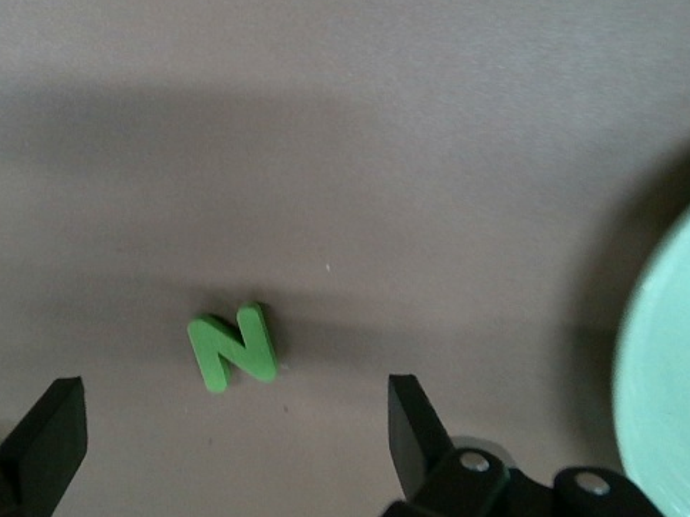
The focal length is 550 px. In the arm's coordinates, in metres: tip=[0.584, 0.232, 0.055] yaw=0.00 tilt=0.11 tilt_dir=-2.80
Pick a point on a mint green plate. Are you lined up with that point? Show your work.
Mint green plate: at (670, 361)
Going straight down, the gripper lands at: (256, 324)
Offset right in the picture ≈ 0.154 m
Offset up in the picture ≈ -0.012 m
Picture right, in the arm's axes = (cos(yaw), sin(yaw)) = (cos(0.00), sin(0.00)) = (1.000, 0.000)
Picture up, in the arm's axes = (-sin(yaw), cos(yaw)) = (0.000, 1.000)
Move = offset right × picture right + offset up × picture up = 0.154 × (1.000, 0.000) + (-0.012) × (0.000, 1.000) = (0.154, -0.012) m
Target = tip + move = (0.584, 0.232) + (0.154, -0.012) = (0.738, 0.220) m
Distance to move = √(0.154² + (-0.012)²) = 0.154 m
Lined up (within 0.02 m)? 0.154 ≥ 0.02, so no
